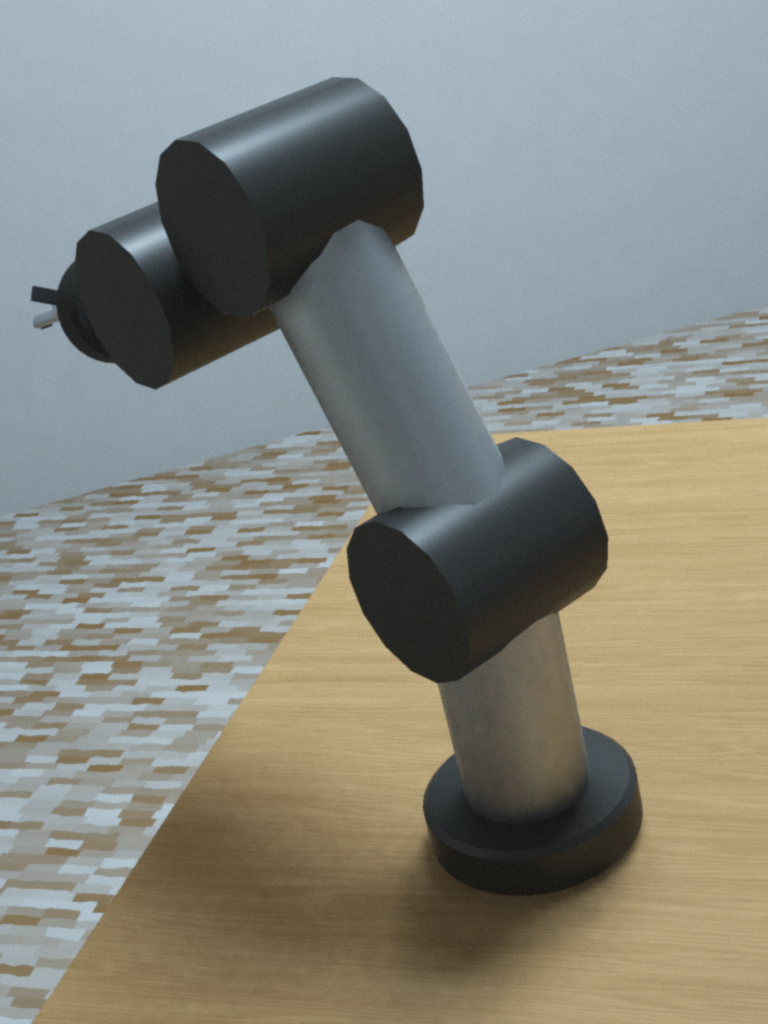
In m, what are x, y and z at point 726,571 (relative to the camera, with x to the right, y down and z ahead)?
(0.265, 0.046, 1.223)

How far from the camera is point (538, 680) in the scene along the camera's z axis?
91.4cm

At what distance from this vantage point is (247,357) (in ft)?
12.76

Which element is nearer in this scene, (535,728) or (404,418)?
(404,418)

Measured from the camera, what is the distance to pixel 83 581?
352.7 cm

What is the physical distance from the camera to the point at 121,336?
97.4 centimetres

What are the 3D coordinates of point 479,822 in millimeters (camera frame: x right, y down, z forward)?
(58, 190, 964)

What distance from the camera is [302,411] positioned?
3973mm

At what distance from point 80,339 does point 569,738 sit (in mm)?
431

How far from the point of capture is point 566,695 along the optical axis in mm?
937

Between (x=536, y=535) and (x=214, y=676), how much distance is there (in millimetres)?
2225

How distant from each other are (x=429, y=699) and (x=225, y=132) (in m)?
0.48

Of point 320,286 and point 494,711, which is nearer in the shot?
point 320,286

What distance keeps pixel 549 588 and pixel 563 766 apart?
0.12 metres

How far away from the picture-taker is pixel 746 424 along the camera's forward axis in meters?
1.44

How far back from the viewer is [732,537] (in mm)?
1267

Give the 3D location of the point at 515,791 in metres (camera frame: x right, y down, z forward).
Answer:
(0.079, 0.167, 0.943)

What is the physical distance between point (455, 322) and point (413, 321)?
3.10 meters

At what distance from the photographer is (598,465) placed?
1432 mm

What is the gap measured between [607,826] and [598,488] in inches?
19.74
